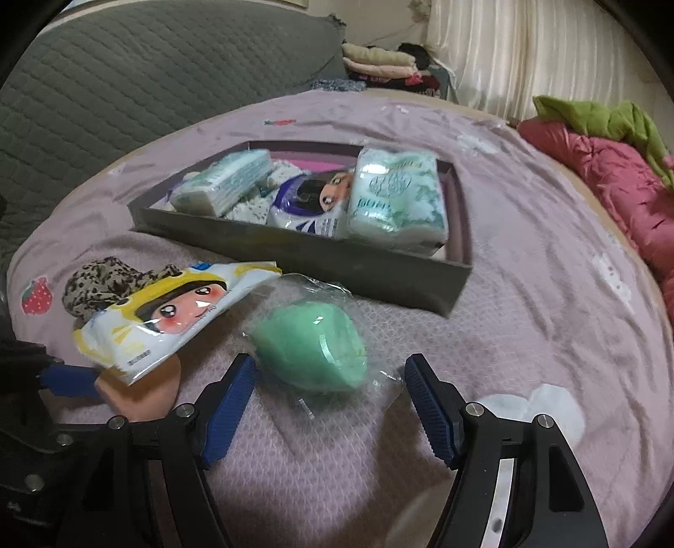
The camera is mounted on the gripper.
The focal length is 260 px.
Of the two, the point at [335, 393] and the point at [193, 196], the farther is the point at [193, 196].
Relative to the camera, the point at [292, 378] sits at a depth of 10.7cm.
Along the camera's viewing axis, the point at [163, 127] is 53.2cm out.
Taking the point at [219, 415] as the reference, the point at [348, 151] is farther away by 23.9cm.
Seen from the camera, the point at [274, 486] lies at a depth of 8.6cm.
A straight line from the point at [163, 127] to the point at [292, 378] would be 82.0cm long.
